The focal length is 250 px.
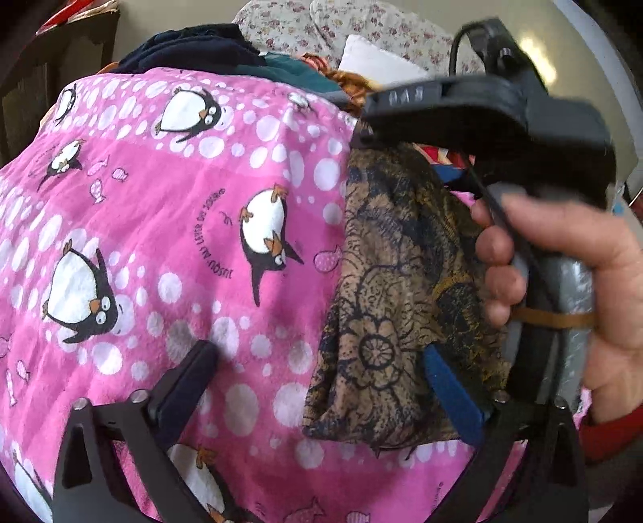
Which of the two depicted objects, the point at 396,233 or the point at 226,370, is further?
the point at 396,233

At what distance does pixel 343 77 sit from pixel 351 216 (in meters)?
0.55

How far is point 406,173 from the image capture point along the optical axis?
14.0cm

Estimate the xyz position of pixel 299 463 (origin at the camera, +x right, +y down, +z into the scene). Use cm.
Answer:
(-0.9, 8.1, 8.0)

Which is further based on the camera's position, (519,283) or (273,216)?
(273,216)

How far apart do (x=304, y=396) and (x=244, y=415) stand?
0.03 m

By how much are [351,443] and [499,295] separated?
9.5 centimetres

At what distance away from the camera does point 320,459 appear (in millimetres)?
84

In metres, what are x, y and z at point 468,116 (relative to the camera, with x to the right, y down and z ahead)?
(0.062, -0.064, 0.074)

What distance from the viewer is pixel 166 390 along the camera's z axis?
0.06 metres

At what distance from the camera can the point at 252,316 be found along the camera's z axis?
0.11 m

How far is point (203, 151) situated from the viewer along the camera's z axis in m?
0.13

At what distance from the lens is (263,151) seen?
0.443 feet

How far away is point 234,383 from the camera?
9.2 centimetres

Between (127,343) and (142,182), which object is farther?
(142,182)

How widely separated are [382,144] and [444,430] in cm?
16.7

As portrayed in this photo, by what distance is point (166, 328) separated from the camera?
3.64 inches

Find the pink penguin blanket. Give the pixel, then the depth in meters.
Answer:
(161, 241), 0.107 meters
